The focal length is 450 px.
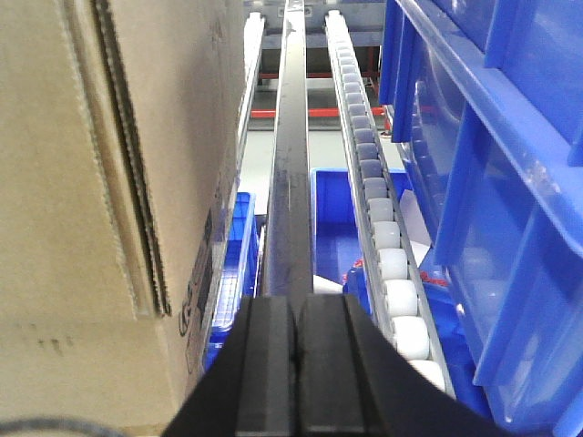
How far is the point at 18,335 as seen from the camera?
195 millimetres

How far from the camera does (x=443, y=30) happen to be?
0.32 meters

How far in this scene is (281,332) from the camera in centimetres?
9.3

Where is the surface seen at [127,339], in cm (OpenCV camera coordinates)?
(-7.2, 6.0, 19.9)

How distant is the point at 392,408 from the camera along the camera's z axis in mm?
66

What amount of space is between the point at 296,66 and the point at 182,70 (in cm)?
51.7

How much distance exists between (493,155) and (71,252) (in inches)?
9.16

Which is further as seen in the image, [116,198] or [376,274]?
[376,274]

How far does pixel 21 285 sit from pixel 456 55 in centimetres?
26.6

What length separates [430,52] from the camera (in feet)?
1.31

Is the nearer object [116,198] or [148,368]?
[116,198]

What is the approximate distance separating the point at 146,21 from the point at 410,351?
27.9 centimetres

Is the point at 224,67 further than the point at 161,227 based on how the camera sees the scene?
Yes

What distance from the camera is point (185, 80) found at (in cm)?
23.5

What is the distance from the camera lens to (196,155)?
0.847 ft

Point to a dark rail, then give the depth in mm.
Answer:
(289, 164), 468 mm

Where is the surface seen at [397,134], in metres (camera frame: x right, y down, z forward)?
(0.125, -0.081, 0.532)

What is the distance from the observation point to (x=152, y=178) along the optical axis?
0.551 ft
